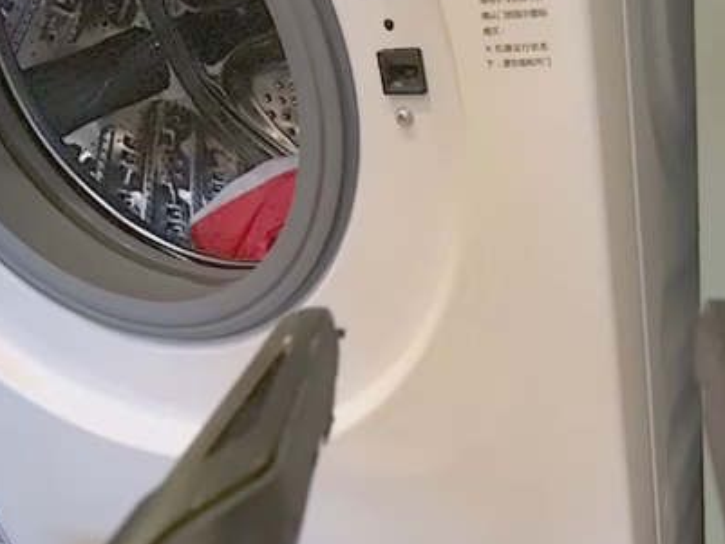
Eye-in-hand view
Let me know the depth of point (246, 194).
73.4 cm

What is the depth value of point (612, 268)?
40.4 cm

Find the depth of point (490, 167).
40.3 cm

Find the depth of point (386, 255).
48.3 cm

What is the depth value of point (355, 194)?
47.6 cm

